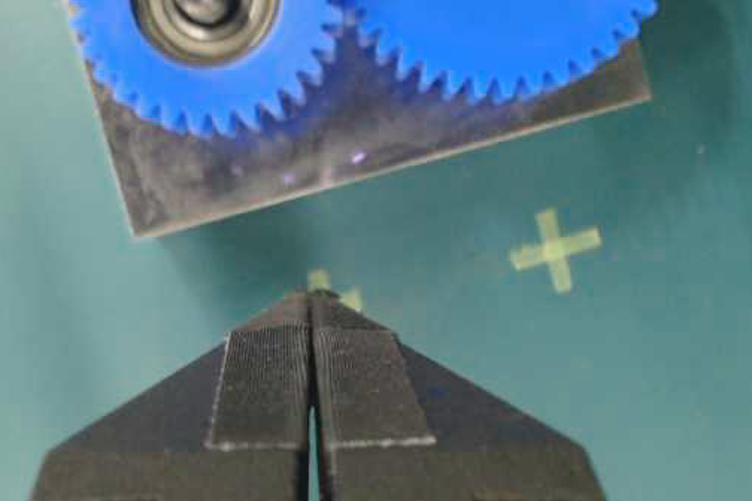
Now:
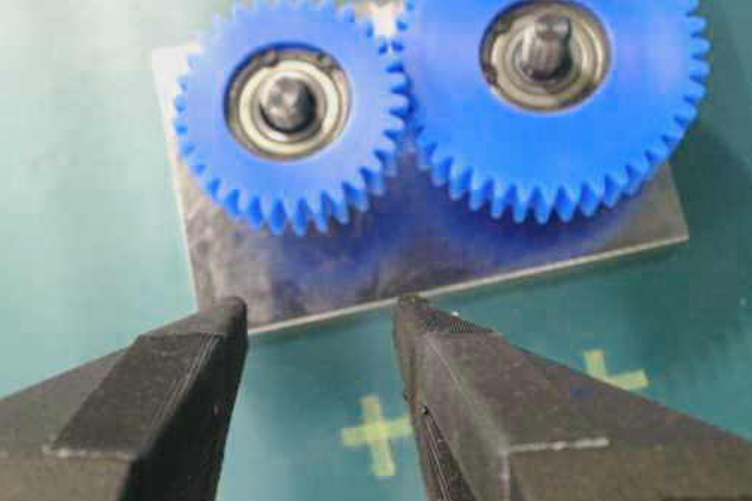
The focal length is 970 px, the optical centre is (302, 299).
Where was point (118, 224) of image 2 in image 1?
[22, 100]
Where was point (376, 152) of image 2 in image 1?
[314, 51]
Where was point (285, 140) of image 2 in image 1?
[207, 38]
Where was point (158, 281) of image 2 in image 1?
[76, 163]
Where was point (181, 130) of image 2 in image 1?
[84, 35]
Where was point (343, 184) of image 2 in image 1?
[279, 91]
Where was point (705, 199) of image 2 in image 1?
[667, 40]
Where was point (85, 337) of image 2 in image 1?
[5, 230]
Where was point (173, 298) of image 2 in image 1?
[96, 182]
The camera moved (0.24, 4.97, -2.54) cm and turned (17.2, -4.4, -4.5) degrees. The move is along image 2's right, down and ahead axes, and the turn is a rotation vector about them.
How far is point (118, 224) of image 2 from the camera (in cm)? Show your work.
In image 1: (22, 100)
Lens distortion: small
Without the rotation = (22, 100) rotated by (-17.2, 4.4, 4.5) degrees = (110, 377)
Parallax in y = 377 − 224 = 153 px
Pixels from centre = 377 − 299 = 78 px
Depth = (focal length × move down − pixels from centre × move ahead) ÷ parallax = (970 × 4.97 − 78 × (-2.54)) ÷ 153 = (4820.9 − (-198.12)) ÷ 153 = 5019.02 ÷ 153 = 32.8 cm
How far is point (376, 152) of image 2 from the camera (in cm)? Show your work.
In image 1: (314, 51)
Lens distortion: small
Without the rotation = (314, 51) rotated by (-17.2, 4.4, 4.5) degrees = (395, 351)
Parallax in y = 351 − 152 = 199 px
Pixels from centre = 351 − 299 = 52 px
Depth = (focal length × move down − pixels from centre × move ahead) ÷ parallax = (970 × 4.97 − 52 × (-2.54)) ÷ 199 = (4820.9 − (-132.08)) ÷ 199 = 4952.98 ÷ 199 = 24.9 cm
